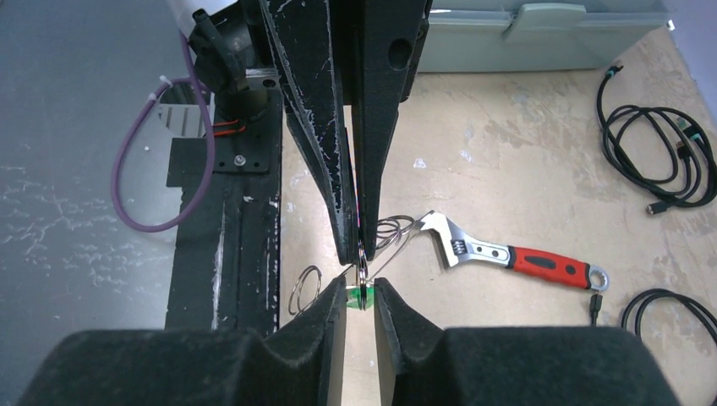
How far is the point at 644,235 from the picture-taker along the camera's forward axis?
0.50m

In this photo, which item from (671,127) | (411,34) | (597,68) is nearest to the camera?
(411,34)

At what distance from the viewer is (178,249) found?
1.311 feet

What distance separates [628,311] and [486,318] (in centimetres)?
17.9

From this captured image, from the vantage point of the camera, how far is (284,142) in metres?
0.47

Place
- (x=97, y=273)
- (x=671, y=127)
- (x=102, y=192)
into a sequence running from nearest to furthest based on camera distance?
(x=97, y=273), (x=102, y=192), (x=671, y=127)

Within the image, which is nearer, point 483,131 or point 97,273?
point 97,273

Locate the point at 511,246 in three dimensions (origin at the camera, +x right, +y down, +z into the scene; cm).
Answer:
(17.9, 4.8, 45.0)

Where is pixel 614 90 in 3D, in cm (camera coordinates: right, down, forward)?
(41.2, -19.5, 60.1)

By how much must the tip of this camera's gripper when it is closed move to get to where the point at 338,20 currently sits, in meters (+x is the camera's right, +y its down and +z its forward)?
(-0.007, -0.089, -0.026)

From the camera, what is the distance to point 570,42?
1.700 ft

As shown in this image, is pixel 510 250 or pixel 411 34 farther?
pixel 510 250

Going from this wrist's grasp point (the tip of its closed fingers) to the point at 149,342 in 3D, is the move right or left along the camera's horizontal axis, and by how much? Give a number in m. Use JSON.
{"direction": "left", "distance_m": 0.018}

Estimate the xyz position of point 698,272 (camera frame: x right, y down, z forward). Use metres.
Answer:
(0.452, 0.088, 0.493)

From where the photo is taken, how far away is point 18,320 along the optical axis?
0.35 m

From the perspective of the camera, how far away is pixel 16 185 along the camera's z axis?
399 millimetres

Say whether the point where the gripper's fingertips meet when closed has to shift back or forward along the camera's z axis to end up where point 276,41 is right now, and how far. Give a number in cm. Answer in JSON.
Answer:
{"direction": "back", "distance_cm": 3.6}

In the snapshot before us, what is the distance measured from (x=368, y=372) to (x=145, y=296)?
0.24m

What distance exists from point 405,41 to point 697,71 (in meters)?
0.82

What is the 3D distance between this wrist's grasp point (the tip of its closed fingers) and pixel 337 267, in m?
0.28

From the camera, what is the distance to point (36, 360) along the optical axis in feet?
1.12

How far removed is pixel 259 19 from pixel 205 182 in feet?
0.93

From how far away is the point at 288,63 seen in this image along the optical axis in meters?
0.12

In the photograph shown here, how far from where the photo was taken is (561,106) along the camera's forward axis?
0.57m

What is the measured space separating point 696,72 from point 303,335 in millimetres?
885

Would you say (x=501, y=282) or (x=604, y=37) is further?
(x=604, y=37)

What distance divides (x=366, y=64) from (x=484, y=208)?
0.40m
